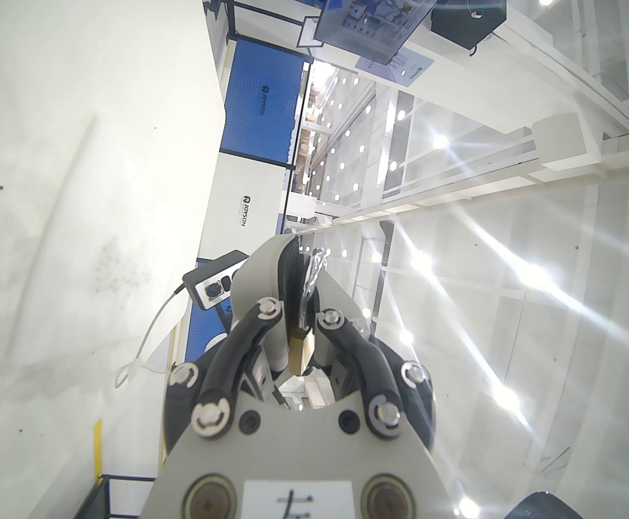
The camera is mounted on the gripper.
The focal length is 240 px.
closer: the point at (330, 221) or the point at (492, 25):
point at (492, 25)
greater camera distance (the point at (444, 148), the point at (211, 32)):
point at (444, 148)
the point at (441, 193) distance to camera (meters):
5.30
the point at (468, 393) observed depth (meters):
4.93
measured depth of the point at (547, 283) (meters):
3.76
